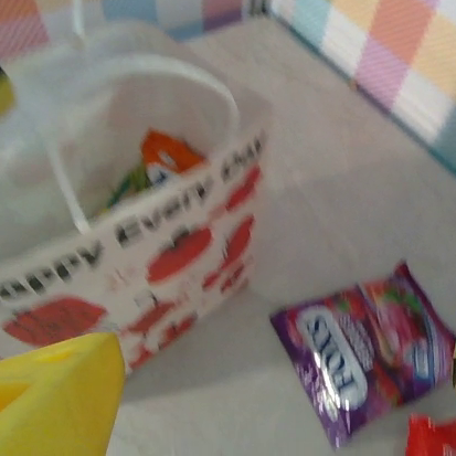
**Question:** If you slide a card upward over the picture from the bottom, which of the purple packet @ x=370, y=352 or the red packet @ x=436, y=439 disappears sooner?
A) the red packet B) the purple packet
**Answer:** A

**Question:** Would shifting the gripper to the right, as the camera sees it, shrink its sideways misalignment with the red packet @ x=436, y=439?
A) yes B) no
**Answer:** A

